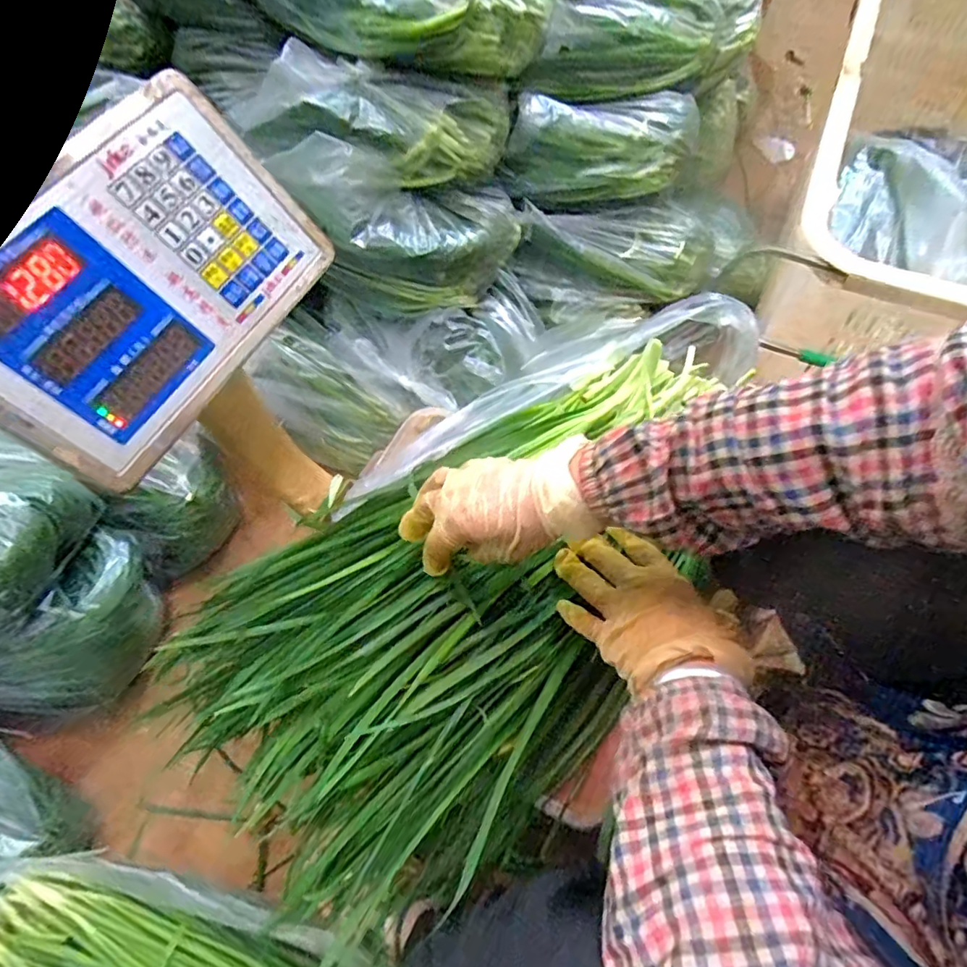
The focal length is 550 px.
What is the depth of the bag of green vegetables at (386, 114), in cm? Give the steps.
Edge pixels: (233, 107), (496, 164)
Physical size ≈ 31.9 cm
Apparent size = √((496 − 233)² + (164 − 107)²) = 269 px
Distance from the camera = focal length × physical size ÷ apparent size = 550 × 31.9 ÷ 269 = 65.2 cm
